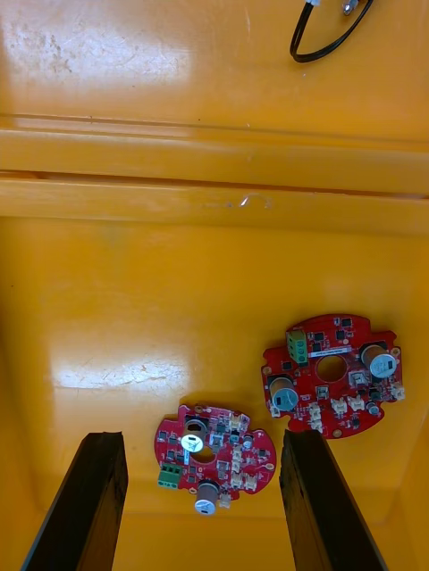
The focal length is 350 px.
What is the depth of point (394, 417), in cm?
25.4
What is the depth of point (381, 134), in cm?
18.2
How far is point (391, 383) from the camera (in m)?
0.228
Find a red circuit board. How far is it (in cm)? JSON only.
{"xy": [348, 337], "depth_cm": 22.3}
